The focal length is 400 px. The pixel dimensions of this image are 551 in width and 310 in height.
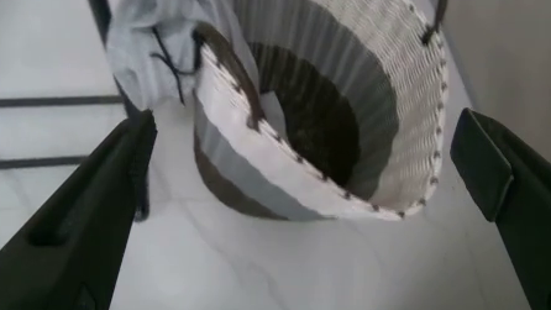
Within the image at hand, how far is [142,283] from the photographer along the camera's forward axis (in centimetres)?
80.3

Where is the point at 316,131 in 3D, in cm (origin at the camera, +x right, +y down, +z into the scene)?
(9.2, -5.5, 91.7)

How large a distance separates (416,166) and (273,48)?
454 millimetres

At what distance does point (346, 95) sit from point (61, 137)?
0.621 meters

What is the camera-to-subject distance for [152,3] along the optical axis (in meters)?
0.426

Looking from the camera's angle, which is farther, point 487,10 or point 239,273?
point 487,10

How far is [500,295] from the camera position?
92.1 cm

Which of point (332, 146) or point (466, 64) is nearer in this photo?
point (332, 146)

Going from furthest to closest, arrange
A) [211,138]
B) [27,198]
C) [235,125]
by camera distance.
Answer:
[27,198] > [211,138] > [235,125]

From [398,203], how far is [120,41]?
15.95 inches

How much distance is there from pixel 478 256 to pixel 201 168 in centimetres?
66.6

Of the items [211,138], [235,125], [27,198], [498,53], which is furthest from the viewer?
[498,53]

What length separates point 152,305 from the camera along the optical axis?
31.15 inches

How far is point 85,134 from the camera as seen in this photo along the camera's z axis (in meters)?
0.881

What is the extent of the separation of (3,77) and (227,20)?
714 millimetres

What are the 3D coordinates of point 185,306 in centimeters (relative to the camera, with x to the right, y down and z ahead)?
(-17.6, 29.5, 80.1)

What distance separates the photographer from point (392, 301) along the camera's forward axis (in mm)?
874

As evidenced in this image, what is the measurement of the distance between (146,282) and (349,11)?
0.639 metres

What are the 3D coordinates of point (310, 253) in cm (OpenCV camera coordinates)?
(7.4, 21.1, 88.0)

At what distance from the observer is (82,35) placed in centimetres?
96.1

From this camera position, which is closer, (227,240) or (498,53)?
(227,240)

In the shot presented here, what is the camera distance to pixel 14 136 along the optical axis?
854 mm

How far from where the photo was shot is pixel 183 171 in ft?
2.942
